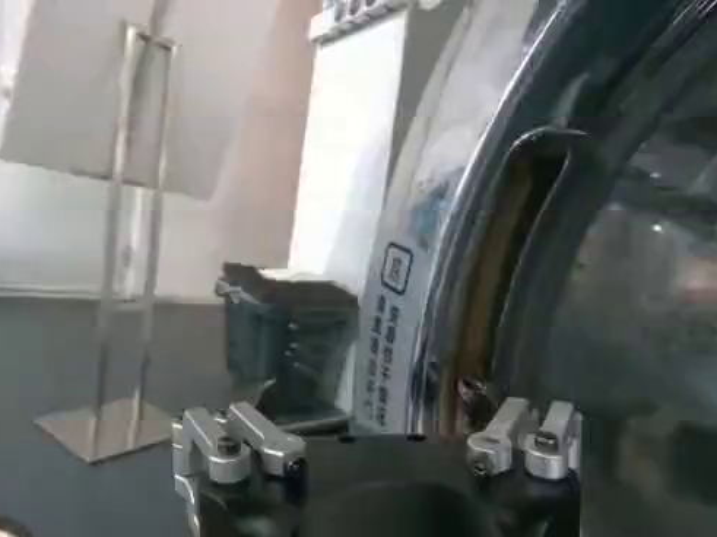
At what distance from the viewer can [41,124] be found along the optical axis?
1033mm

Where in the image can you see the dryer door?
(638, 276)

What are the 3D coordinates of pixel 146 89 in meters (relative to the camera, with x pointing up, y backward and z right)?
(0.436, -1.177, -0.518)

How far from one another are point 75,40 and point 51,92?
0.398ft

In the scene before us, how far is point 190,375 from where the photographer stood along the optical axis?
6.195 ft

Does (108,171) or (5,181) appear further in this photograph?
(5,181)

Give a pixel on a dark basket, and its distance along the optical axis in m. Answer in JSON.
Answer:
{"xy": [289, 343], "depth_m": 1.593}

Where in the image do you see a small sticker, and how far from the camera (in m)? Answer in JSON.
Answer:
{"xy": [396, 275], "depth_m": 0.238}

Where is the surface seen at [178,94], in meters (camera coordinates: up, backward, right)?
(0.449, -1.243, -0.464)

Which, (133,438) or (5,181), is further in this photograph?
(5,181)

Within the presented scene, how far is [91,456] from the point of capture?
1165 mm

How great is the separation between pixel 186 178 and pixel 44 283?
2081mm

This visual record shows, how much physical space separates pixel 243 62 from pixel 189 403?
3.581 feet

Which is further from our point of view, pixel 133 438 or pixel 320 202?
pixel 320 202

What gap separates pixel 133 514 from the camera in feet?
3.204

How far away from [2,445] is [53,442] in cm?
10.8

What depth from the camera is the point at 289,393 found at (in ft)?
5.355

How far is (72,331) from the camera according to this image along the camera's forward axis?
7.373 feet

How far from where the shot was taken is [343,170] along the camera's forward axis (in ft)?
5.588

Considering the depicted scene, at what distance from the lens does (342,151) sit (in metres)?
1.712
